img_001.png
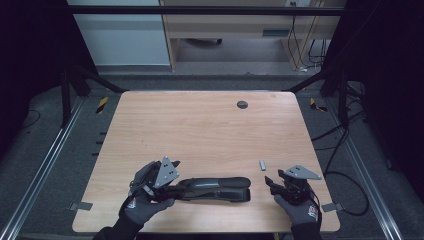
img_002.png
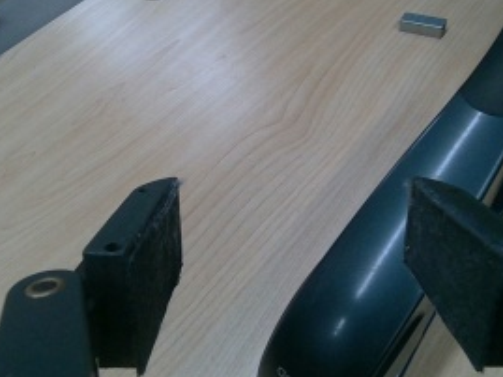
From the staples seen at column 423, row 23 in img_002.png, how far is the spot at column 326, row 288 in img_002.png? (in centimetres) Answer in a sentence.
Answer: The straight-line distance between the staples seen at column 423, row 23 in img_002.png and the spot at column 326, row 288 in img_002.png is 26.6 cm.
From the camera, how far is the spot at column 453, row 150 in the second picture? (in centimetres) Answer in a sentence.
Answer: The depth of the spot at column 453, row 150 in the second picture is 15.1 cm.
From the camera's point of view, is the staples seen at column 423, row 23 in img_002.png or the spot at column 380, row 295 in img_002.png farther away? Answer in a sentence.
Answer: When the spot at column 380, row 295 in img_002.png and the staples seen at column 423, row 23 in img_002.png are compared by camera distance, the farther is the staples seen at column 423, row 23 in img_002.png.
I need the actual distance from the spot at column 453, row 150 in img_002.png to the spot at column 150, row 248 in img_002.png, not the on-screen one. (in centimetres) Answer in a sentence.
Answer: A straight line from the spot at column 453, row 150 in img_002.png to the spot at column 150, row 248 in img_002.png would be 12.2 cm long.
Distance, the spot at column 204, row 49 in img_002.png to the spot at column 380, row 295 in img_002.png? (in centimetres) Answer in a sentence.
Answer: As the crow flies, the spot at column 204, row 49 in img_002.png to the spot at column 380, row 295 in img_002.png is 30.4 cm.
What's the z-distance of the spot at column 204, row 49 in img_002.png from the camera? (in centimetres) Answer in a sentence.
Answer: The spot at column 204, row 49 in img_002.png has a depth from the camera of 37.9 cm.
